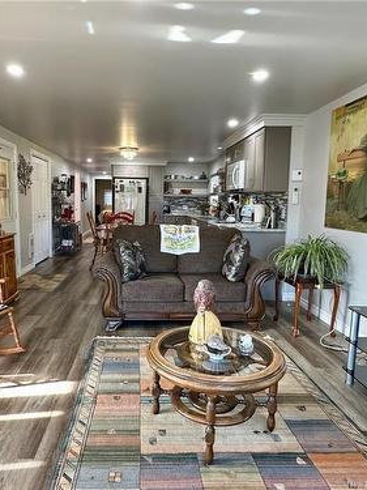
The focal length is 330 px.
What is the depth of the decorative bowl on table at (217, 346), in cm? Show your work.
Edges: (204, 348), (231, 348)
Actual span ≈ 14.9 cm
Apparent span = 231 - 204 = 27 px
Distance = focal length × actual span / apparent span = 330 × 14.9 / 27 = 182.1 cm
